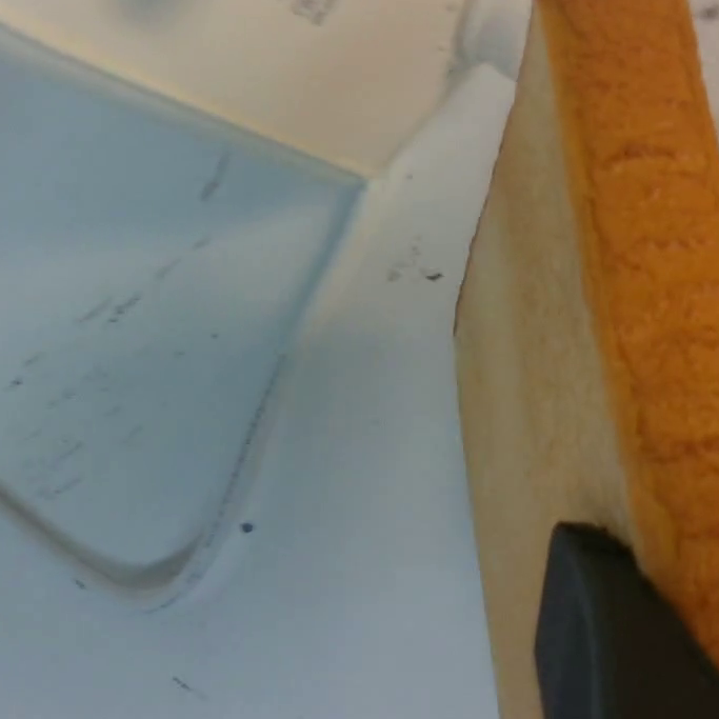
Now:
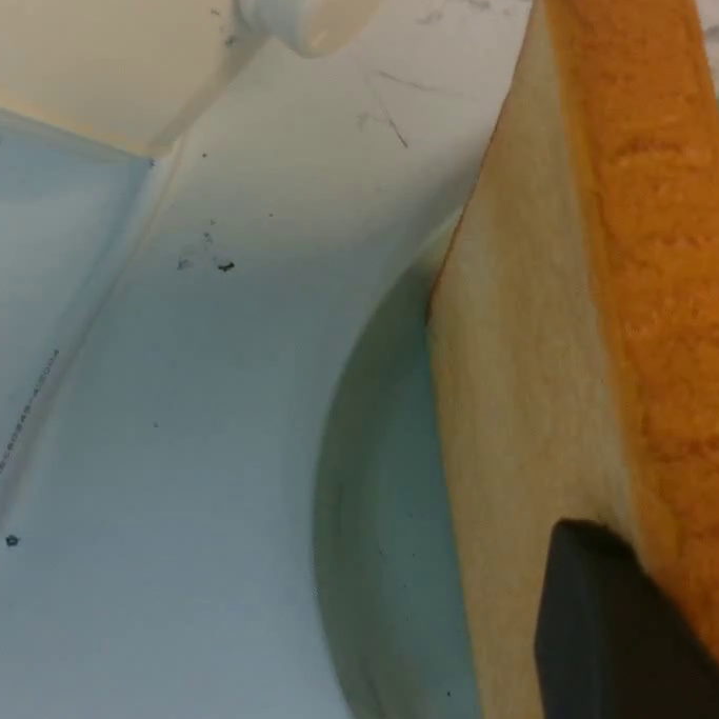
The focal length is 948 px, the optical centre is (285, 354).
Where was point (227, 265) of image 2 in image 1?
[435, 275]
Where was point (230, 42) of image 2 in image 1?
[448, 75]
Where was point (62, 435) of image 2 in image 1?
[290, 431]
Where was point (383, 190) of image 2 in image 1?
hidden
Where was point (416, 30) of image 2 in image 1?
hidden
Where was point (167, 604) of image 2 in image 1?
[393, 581]
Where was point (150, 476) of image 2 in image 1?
[372, 466]
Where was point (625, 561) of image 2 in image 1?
on the gripper
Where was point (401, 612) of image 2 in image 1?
hidden
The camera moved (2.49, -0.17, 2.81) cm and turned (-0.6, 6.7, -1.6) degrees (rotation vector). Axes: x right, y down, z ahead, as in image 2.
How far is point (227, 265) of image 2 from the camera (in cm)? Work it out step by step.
Same point in image 1: (435, 275)
Lens distortion: small
Corrected for the turn = (435, 275) rotated by (0.6, -6.7, 1.6) degrees = (325, 269)
Parallax in x = 325 - 227 = 98 px
Pixels from centre = 325 - 285 = 40 px
Depth = (focal length * move right - pixels from centre * move ahead) / parallax = (948 * 2.49 - 40 * 2.81) / 98 = (2360.52 - 112.4) / 98 = 2248.12 / 98 = 22.9 cm
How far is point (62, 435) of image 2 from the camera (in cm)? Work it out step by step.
Same point in image 1: (290, 431)
Lens distortion: small
Corrected for the turn = (290, 431) rotated by (0.6, -6.7, 1.6) degrees = (177, 420)
Parallax in x = 177 - 62 = 115 px
Pixels from centre = 177 - 285 = -108 px
Depth = (focal length * move right - pixels from centre * move ahead) / parallax = (948 * 2.49 - (-108) * 2.81) / 115 = (2360.52 - (-303.48)) / 115 = 2664 / 115 = 23.2 cm
